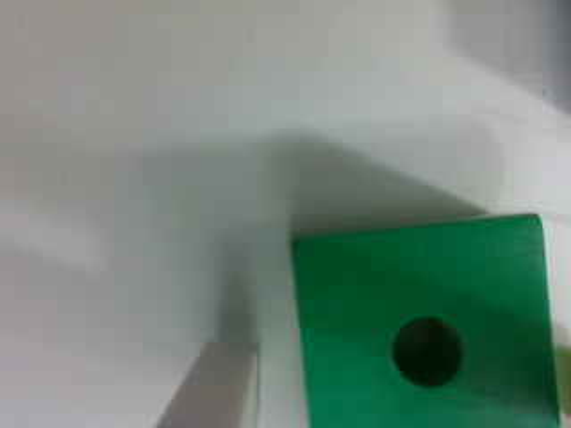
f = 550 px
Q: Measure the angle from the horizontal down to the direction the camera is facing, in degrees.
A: 89°
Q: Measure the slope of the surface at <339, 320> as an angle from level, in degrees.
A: 1°
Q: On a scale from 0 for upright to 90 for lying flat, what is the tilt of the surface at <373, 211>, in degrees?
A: 90°
